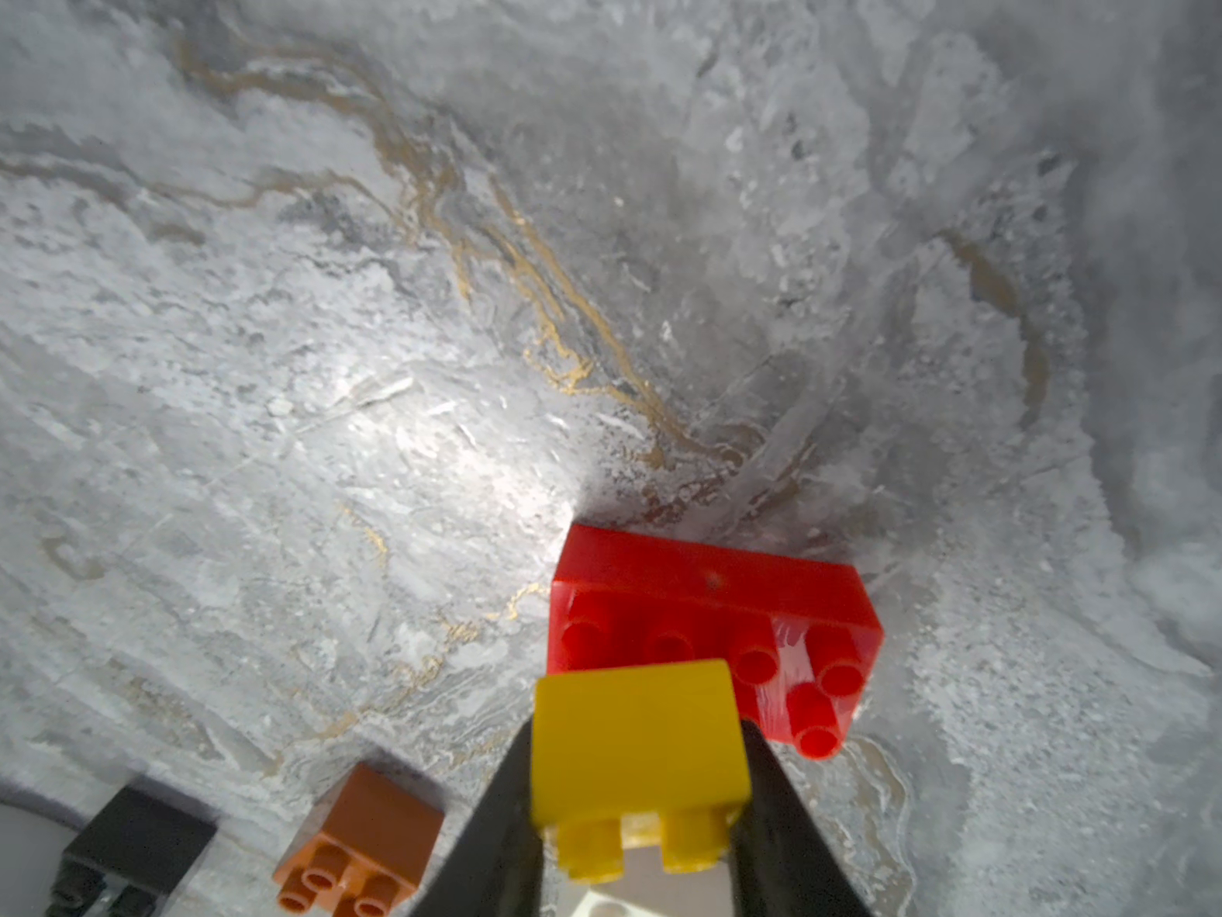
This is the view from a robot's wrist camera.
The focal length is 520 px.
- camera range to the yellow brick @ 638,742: 73 mm
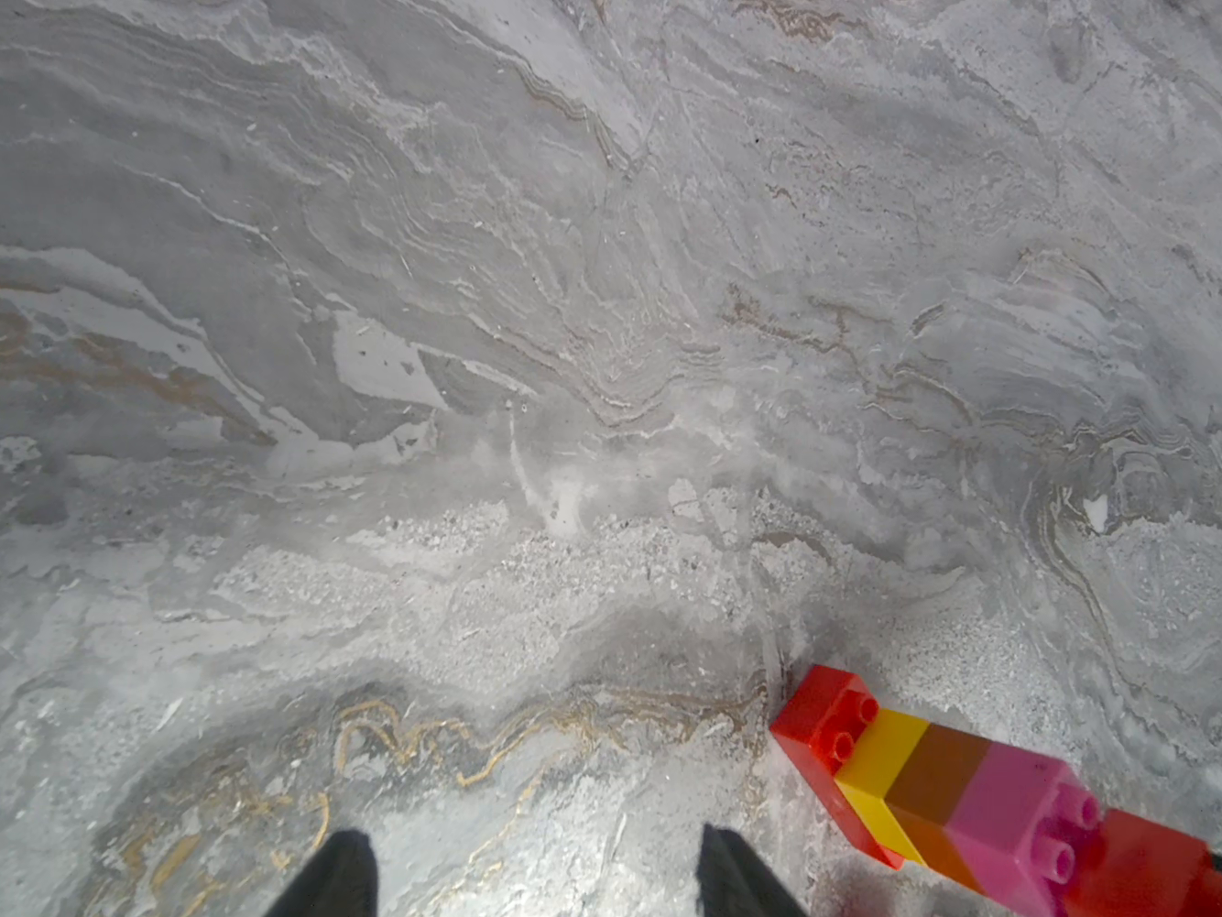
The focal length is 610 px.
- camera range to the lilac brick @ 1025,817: 167 mm
